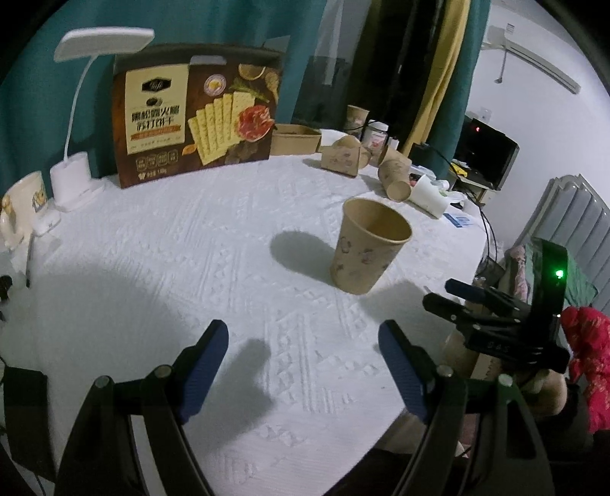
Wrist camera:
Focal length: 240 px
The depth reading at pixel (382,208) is 0.24m.
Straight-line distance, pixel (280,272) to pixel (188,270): 0.10m.
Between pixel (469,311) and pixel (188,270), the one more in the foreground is pixel (469,311).
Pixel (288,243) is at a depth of 0.30m.
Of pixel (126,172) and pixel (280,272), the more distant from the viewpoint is pixel (126,172).
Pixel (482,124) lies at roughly 1.23m from the camera.
